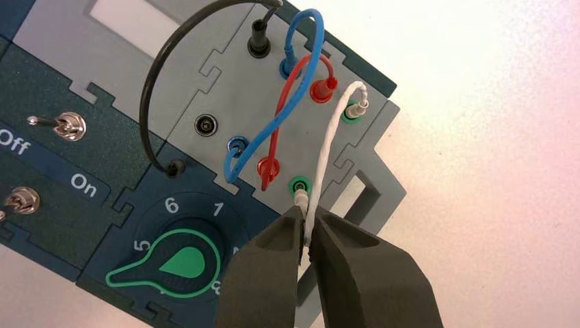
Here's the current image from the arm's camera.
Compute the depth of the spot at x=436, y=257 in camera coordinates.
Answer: 29.2 cm
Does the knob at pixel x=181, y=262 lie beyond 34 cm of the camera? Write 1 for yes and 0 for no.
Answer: 0
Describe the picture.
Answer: A dark gripper holds a white cable at a grey and dark blue panel with black, blue, red and white cables, toggle switches and a green numbered dial.
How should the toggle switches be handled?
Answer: Flip the lever gently
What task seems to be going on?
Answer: Plugging or unplugging a cable
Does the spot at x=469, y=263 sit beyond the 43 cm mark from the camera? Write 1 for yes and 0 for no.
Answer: 0
